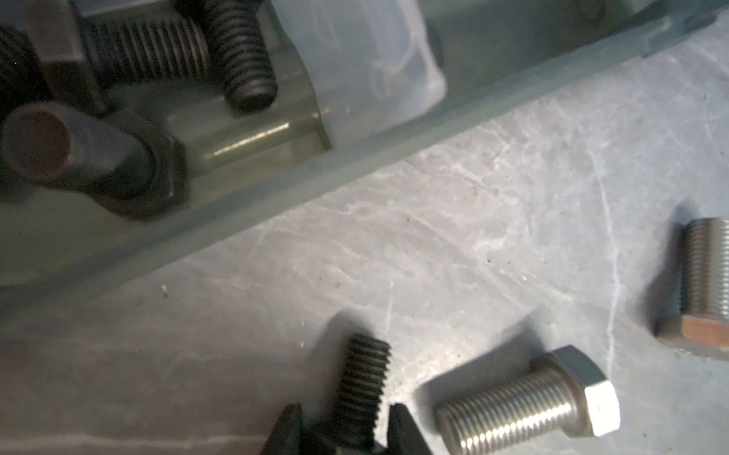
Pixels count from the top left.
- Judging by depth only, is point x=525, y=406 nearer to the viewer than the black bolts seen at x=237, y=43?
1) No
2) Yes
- 1) No
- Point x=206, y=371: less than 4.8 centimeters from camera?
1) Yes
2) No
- 2) No
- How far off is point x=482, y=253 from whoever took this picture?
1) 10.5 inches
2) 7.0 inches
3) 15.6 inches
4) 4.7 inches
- 4) 4.7 inches
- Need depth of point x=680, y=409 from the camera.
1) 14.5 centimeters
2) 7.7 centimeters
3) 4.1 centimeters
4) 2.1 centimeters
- 1) 14.5 centimeters
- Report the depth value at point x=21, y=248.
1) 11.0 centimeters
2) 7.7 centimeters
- 2) 7.7 centimeters
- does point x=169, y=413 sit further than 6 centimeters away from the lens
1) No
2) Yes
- 2) Yes
